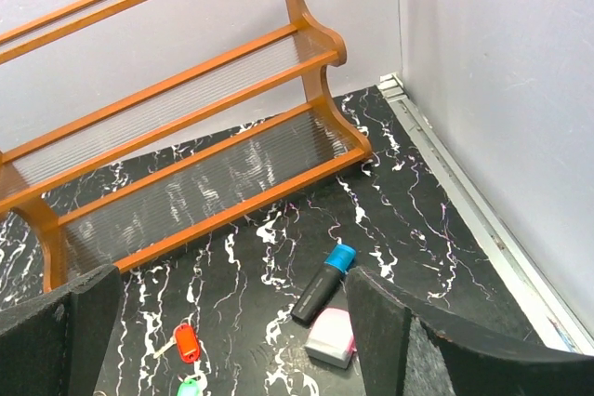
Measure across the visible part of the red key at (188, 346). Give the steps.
Actual size ≈ 4.8 cm
Edges: (181, 324), (193, 362)
Apparent size = √((193 − 181)² + (362 − 324)²) = 40 px
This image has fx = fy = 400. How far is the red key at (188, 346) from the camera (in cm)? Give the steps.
Distance = focal length × actual size ÷ apparent size = 400 × 4.8 ÷ 40 = 48.0 cm
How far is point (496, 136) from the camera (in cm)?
45.1
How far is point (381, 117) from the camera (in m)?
0.652
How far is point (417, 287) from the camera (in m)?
0.432
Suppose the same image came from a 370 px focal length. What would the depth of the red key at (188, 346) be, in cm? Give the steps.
Distance = focal length × actual size ÷ apparent size = 370 × 4.8 ÷ 40 = 44.4 cm
